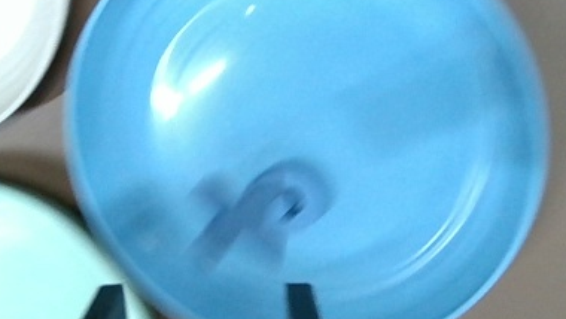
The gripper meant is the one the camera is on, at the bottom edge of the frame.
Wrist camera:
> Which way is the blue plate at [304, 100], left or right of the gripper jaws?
right
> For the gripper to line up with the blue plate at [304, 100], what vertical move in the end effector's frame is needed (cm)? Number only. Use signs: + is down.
-4.9
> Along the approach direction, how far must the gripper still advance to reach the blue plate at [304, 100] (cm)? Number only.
9.3
